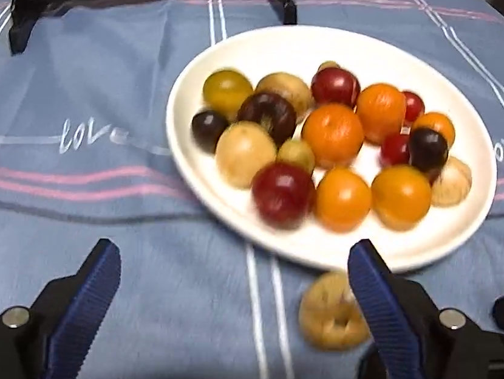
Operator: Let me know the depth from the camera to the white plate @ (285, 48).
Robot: The depth is 34.7 cm.
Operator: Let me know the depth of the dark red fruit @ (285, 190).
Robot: The depth is 20.6 cm.
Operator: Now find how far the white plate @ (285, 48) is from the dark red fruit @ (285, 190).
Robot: Roughly 18.5 cm in a straight line.
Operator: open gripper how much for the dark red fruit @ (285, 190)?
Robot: 3.5 cm, roughly.
